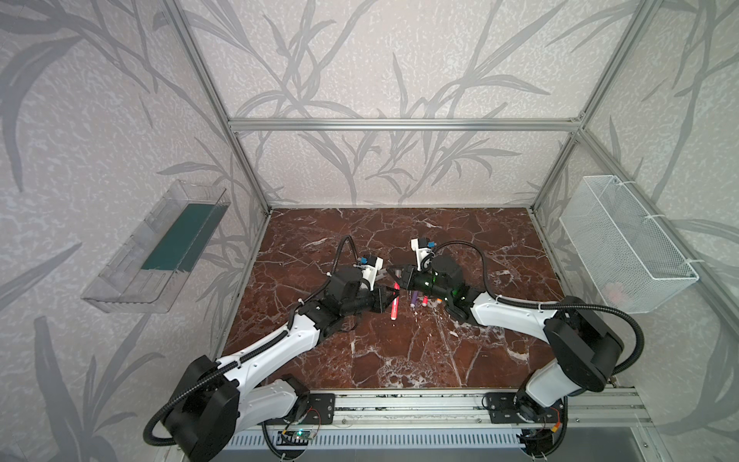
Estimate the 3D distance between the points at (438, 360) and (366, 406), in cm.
23.6
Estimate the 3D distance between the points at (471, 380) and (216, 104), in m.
1.130
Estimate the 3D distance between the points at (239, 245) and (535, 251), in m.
1.137
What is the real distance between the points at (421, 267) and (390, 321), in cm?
26.7
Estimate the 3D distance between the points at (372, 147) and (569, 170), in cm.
74.7
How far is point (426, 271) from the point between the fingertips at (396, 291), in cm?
10.9
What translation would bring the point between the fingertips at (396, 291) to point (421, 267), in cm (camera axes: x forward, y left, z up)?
-4.9, -6.5, 7.4
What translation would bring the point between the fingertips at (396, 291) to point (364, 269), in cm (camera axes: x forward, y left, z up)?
-6.5, 8.4, 7.0
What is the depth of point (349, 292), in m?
0.633
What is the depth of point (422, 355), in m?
0.843
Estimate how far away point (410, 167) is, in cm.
113.5
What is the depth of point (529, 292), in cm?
98.2
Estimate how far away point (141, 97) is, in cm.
65.4
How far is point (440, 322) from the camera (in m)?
0.912
